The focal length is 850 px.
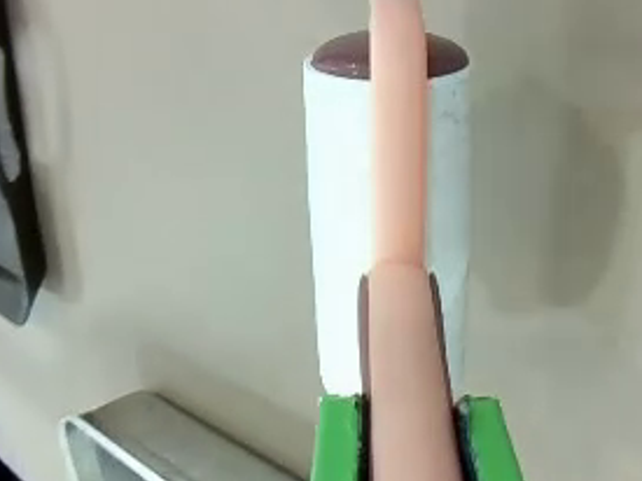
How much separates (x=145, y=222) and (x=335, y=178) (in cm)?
25.5

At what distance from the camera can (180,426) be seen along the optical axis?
45.4 centimetres

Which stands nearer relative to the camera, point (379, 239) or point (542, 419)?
point (379, 239)

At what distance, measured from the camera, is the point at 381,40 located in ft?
0.564

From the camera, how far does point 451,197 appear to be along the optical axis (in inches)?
7.91

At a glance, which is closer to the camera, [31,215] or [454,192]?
[454,192]

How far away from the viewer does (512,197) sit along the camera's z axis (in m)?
0.266

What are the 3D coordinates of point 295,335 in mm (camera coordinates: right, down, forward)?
(-12, 42, 373)

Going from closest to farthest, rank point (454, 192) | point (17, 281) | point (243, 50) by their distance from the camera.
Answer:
point (454, 192) < point (243, 50) < point (17, 281)

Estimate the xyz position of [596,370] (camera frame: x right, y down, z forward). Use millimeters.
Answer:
(89, 43, 264)

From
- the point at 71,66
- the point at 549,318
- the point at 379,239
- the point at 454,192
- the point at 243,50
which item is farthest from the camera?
the point at 71,66

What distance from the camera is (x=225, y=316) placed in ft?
1.341

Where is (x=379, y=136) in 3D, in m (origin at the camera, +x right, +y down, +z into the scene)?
(0.012, -0.022, 0.175)

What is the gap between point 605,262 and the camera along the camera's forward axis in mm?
248

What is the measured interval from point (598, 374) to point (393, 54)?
0.145 meters

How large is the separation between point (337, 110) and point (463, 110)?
30 millimetres

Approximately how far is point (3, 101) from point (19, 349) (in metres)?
0.228

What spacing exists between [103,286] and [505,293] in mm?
290

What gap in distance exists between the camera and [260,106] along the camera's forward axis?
34.0cm

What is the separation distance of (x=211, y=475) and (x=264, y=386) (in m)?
0.053

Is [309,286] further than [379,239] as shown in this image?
Yes

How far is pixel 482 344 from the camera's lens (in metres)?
0.296

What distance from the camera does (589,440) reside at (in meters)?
0.275
